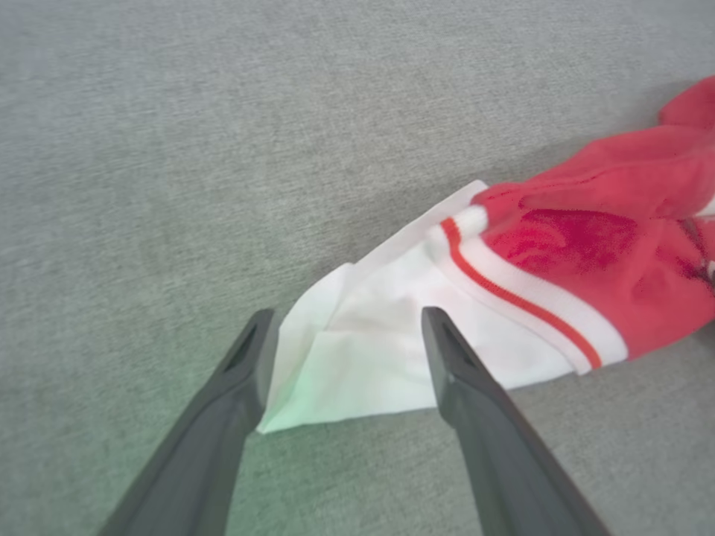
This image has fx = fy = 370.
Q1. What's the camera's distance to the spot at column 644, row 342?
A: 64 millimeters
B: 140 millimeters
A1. B

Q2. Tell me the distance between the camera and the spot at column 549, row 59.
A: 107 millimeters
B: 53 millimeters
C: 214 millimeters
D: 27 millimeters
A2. C

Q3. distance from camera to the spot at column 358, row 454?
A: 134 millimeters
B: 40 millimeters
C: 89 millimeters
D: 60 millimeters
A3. A

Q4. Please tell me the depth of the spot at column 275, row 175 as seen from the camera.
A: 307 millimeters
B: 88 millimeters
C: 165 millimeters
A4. C

